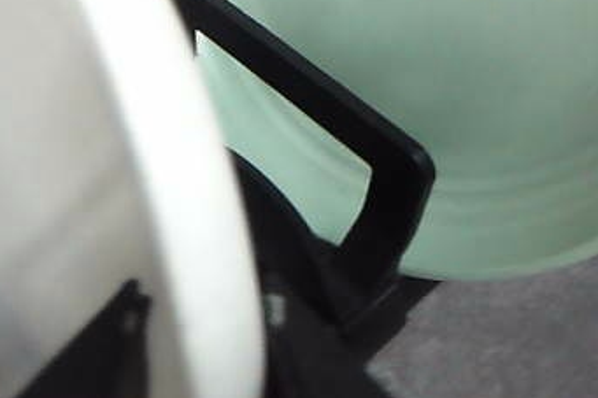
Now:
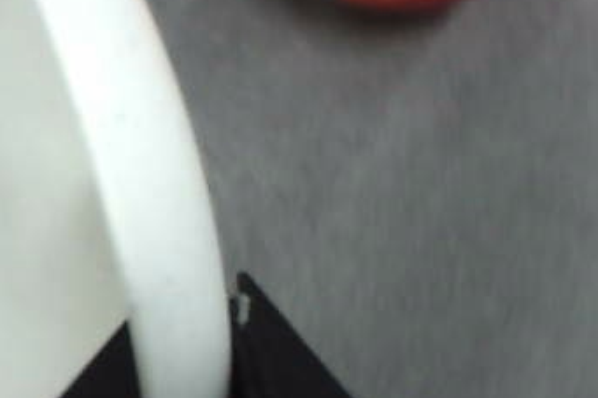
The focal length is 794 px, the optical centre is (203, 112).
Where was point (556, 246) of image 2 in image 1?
out of view
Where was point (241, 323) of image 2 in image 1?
on the gripper
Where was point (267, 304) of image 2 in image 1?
on the gripper
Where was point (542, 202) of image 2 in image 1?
out of view
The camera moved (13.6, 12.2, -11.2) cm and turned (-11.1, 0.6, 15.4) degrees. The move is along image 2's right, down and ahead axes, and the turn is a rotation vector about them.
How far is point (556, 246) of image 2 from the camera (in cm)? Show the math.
In image 1: out of view, so can't triangulate
Depth by eye ~ 25.3 cm
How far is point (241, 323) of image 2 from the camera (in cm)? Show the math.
In image 1: it moves with the camera, so can't triangulate
Depth by eye ~ 10.9 cm
